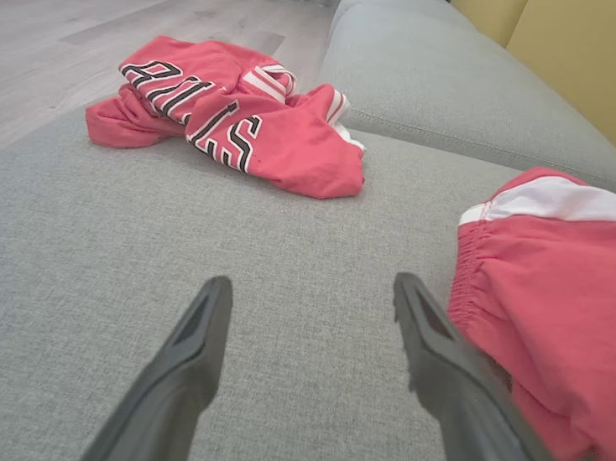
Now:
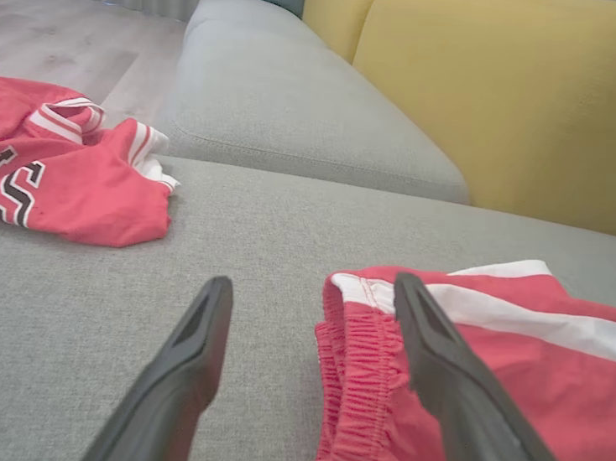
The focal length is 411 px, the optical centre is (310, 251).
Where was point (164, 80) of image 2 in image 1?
[307, 62]
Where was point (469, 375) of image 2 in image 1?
on the gripper
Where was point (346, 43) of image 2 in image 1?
[500, 27]
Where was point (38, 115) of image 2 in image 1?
[252, 76]
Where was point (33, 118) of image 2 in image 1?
[248, 78]
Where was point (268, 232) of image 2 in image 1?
[450, 203]
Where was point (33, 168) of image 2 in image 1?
[253, 121]
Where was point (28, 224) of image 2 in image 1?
[249, 169]
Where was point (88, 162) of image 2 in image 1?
[293, 121]
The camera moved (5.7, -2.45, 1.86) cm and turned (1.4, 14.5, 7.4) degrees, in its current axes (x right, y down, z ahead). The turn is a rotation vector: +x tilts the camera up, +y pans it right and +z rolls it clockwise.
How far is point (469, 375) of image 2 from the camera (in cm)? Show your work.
Match in image 1: it moves with the camera, so can't triangulate
Depth: about 7.3 cm
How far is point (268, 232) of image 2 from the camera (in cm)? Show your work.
Match in image 1: (450, 203)
Lens distortion: small
With the camera's turn undone = (450, 203) rotated by (-1.4, -14.5, -7.4) degrees = (335, 205)
Disparity in x = 335 - 268 = 67 px
Pixels from centre = 335 - 310 = 25 px
Depth = (focal length * move right - pixels from centre * move ahead) / disparity = (411 * 5.7 - 25 * 1.86) / 67 = (2342.7 - 46.5) / 67 = 2296.2 / 67 = 34.3 cm
